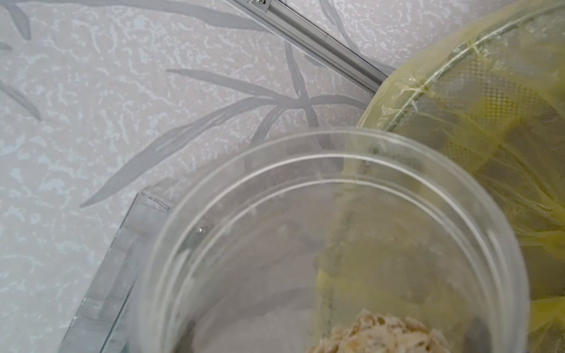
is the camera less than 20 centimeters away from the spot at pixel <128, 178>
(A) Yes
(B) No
(B)
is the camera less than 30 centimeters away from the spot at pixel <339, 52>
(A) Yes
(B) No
(B)
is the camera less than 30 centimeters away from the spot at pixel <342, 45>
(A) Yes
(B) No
(B)
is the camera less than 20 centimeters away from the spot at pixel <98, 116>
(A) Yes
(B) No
(B)
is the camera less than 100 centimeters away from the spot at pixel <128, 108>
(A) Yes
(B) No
(A)
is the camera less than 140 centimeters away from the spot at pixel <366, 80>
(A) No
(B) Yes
(B)
